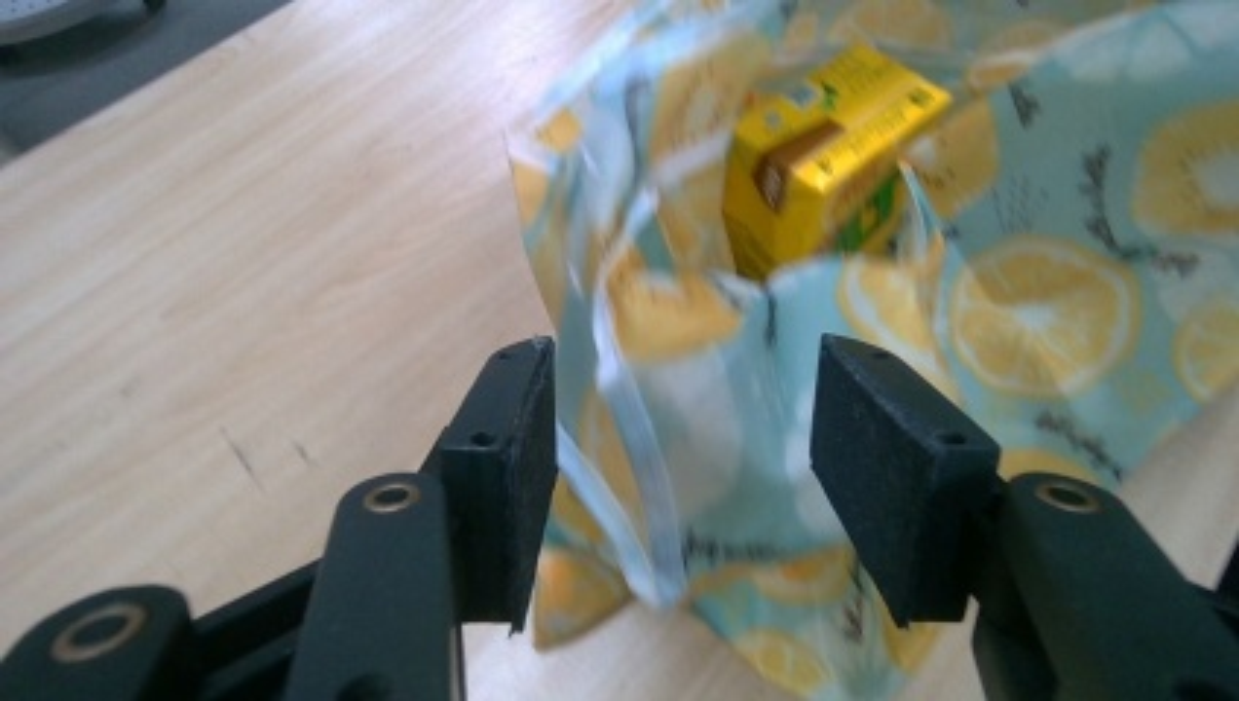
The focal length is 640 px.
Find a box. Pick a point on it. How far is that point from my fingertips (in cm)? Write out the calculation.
Where the fingertips would meet: at (673, 393), depth: about 11.4 cm
Box: at (813, 197), depth: about 19.0 cm
Ahead = object depth - fingertip depth = 19.0 - 11.4 = 7.6 cm
Right of the fingertips: about 4.9 cm
Down from the fingertips: about -5.4 cm
Straight-line distance = sqrt(ahead^2 + right^2 + down^2) = sqrt(7.6^2 + 4.9^2 + (-5.4)^2) = 10.5 cm
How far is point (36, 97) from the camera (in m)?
1.387
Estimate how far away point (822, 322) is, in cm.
14.6
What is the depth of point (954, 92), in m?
0.205
